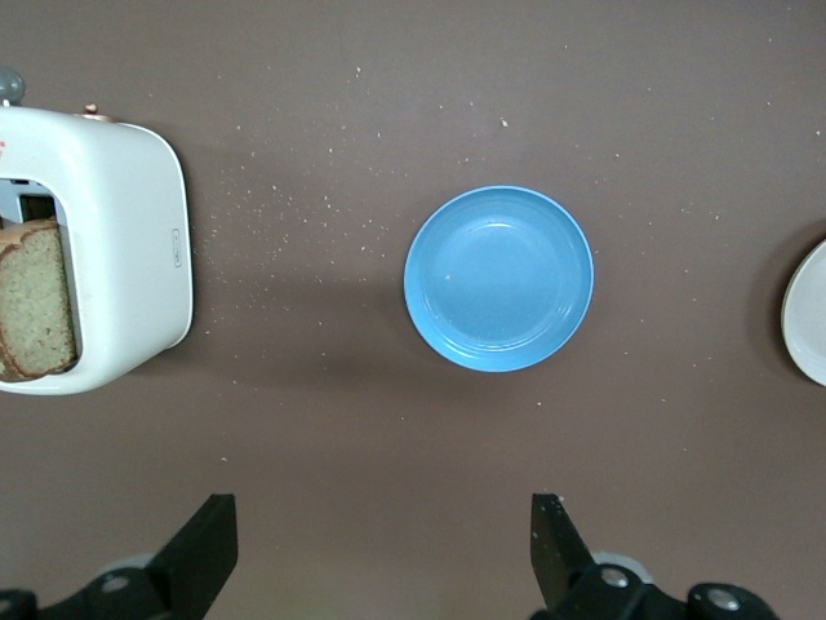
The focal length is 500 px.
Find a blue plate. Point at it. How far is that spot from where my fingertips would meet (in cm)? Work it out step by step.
Where the fingertips would meet: pixel (386, 504), depth ≈ 16.4 cm
Blue plate: pixel (500, 264), depth ≈ 53.5 cm
Ahead = object depth − fingertip depth = 53.5 − 16.4 = 37.1 cm
Right of the fingertips ≈ 9.9 cm
Down from the fingertips ≈ -11.7 cm
Total distance = √(ahead² + right² + down²) = √(37.1² + 9.9² + (-11.7)²) = 40.1 cm
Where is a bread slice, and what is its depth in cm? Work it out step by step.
Location: (35, 315)
Opposite edges: (38, 220), (38, 377)
Apparent size = 377 − 220 = 157 px
True size ≈ 11.4 cm
Depth = focal length × true size / apparent size = 500 × 11.4 / 157 = 36.3 cm
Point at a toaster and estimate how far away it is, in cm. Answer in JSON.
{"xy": [96, 173], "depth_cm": 37.2}
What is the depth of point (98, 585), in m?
0.10
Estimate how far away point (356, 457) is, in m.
0.60
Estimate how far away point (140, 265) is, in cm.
42.5
